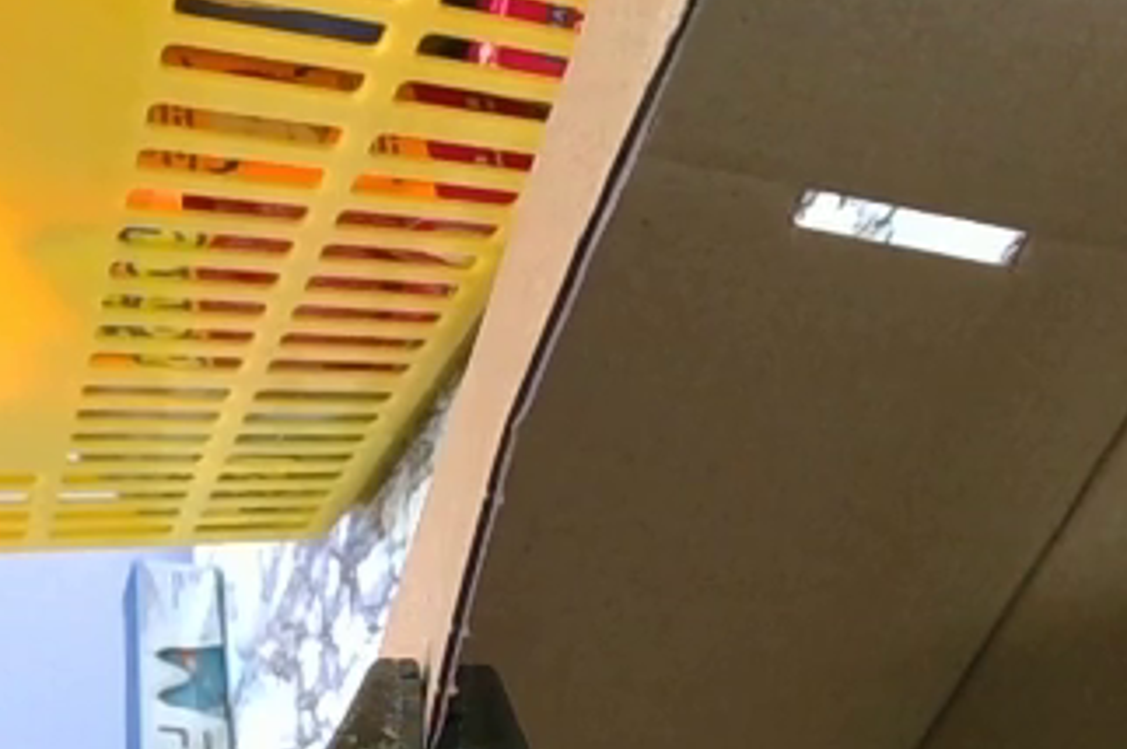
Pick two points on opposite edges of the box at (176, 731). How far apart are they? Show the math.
True span ≈ 4.9 cm
Edges: (131, 731), (229, 731)
Span in the image = 229 - 131 = 98 px
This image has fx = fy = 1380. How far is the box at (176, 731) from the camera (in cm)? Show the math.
Distance from the camera = focal length · true span / span in the image = 1380 · 4.9 / 98 = 69.0 cm
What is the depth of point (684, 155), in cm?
13.9
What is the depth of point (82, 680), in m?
0.856
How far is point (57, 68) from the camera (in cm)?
26.7
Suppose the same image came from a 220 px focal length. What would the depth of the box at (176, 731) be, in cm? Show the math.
Distance from the camera = focal length · true span / span in the image = 220 · 4.9 / 98 = 11.0 cm
